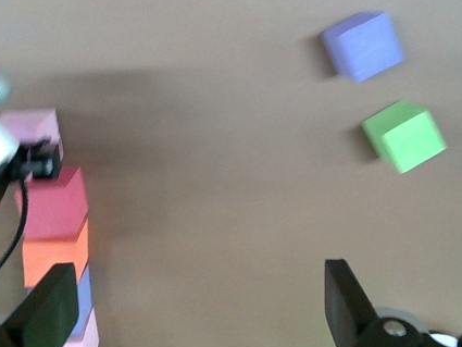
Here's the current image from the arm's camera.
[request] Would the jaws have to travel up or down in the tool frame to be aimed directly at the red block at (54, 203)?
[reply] down
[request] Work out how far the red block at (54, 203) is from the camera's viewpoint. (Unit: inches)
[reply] 18.6 inches
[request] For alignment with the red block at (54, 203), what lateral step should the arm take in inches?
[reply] 7.3 inches to the left
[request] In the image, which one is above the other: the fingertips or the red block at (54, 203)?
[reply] the red block at (54, 203)
